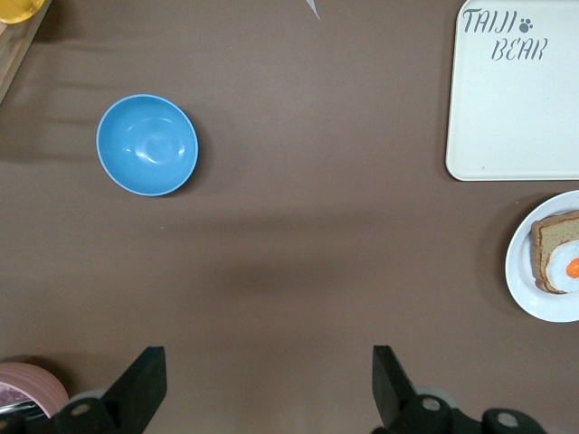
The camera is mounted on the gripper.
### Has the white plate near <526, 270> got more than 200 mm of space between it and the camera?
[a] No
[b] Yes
[b]

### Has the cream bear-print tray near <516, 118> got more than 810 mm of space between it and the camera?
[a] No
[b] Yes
[a]

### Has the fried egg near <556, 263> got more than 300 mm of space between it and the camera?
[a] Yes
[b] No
[a]

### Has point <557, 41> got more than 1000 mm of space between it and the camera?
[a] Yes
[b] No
[b]

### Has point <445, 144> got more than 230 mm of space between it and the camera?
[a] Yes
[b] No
[a]

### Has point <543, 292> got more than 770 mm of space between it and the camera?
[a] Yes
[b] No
[b]

